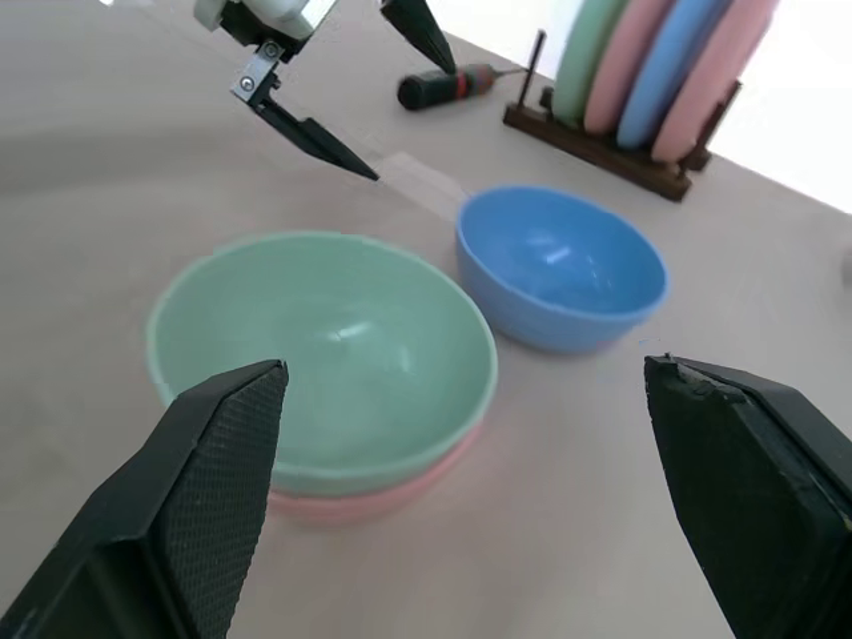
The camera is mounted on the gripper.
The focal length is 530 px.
Ignoring left and right, is the blue bowl at pixel <563, 276> up or down from the pink bowl at pixel <314, 511> in the picture? Up
To bring the blue bowl at pixel <563, 276> to the small pale mint-green plastic bowl at pixel <386, 346>, should the robot move it toward the left or the right side of the image? Left
With respect to the camera, is the blue bowl at pixel <563, 276> moved farther or closer when it's brought to the pink bowl at pixel <314, 511>? Closer
Horizontally in the image, is the blue bowl at pixel <563, 276> on the left or the right of the pink bowl at pixel <314, 511>? Right
Looking at the picture, is the small pale mint-green plastic bowl at pixel <386, 346> down or up from the pink bowl at pixel <314, 511>? Just say which. Up
Based on the photo, is the blue bowl at pixel <563, 276> too wide to grip with fingers that open to 70 mm? Return a boolean. True
